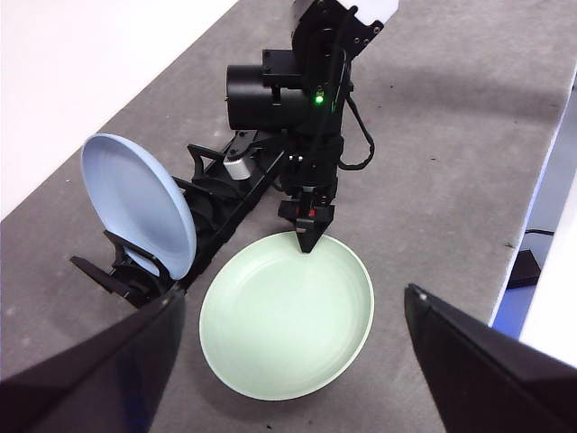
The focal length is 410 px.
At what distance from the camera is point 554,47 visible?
25.10 inches

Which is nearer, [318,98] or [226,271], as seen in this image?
[318,98]

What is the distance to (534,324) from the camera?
1.328ft

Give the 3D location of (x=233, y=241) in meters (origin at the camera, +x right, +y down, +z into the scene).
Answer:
(-0.086, 0.034, 0.569)

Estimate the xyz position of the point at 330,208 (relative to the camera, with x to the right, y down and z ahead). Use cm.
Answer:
(4.0, -1.0, 47.5)

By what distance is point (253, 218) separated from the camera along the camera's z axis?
0.58 meters

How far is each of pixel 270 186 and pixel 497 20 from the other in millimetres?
502

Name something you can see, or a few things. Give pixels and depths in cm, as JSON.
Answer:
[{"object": "blue plate", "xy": [134, 199], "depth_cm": 53.6}, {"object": "rack", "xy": [217, 212], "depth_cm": 55.8}, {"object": "green plate", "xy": [286, 328], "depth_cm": 46.4}]

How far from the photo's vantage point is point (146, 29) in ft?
2.88

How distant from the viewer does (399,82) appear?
685 mm

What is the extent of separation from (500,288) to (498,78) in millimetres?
362

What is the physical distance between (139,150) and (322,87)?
0.681 ft

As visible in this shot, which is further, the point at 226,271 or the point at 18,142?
the point at 18,142

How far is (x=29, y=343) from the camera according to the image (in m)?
0.55

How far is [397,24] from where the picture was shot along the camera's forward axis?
2.603 ft

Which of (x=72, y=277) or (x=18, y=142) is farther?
(x=18, y=142)

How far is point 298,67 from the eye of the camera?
1.207 feet

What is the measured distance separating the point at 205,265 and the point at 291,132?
237 millimetres
